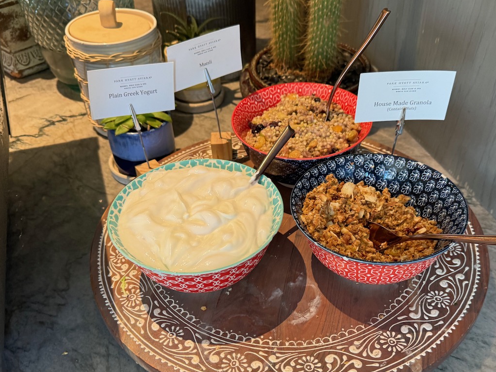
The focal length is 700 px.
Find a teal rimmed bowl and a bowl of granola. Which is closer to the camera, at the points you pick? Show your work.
Teal rimmed bowl: at (207, 277), depth: about 61.4 cm
Bowl of granola: at (380, 202), depth: about 68.8 cm
Comparison: 61.4 < 68.8
Closer to the camera: teal rimmed bowl
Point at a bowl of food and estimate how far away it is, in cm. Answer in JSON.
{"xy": [196, 222], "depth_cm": 64.4}
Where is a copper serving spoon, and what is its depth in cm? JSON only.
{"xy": [393, 238], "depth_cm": 66.3}
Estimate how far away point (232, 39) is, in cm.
77.8
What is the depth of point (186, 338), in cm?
62.9
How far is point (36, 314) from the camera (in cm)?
71.1
